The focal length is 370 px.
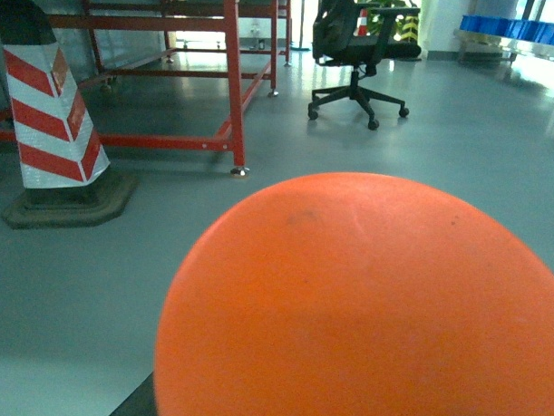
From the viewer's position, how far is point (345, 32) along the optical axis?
1.894 meters

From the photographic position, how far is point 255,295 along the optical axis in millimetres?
70

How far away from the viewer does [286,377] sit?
0.061 m

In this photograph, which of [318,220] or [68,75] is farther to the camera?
[68,75]

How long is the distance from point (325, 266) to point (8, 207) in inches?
57.44

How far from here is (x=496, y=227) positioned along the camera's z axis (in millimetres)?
84

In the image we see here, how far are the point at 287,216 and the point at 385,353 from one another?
0.116ft

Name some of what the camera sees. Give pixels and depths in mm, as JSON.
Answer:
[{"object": "large smooth orange dome", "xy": [372, 304], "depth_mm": 66}, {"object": "red-and-white striped traffic cone", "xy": [50, 114], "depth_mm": 1111}]

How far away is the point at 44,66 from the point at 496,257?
128.7 centimetres

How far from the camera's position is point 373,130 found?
6.664 ft

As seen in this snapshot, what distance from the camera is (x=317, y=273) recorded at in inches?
2.80

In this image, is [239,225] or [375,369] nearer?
[375,369]

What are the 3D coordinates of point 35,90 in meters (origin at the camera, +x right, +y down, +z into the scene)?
(-0.701, -0.344, 1.083)

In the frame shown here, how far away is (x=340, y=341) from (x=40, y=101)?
1296 millimetres

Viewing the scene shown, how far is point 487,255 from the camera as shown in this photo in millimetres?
75

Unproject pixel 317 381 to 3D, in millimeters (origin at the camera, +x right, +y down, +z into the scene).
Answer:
(7, 29, 60)

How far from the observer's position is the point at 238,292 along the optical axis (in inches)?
2.81

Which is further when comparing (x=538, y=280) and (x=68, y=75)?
(x=68, y=75)
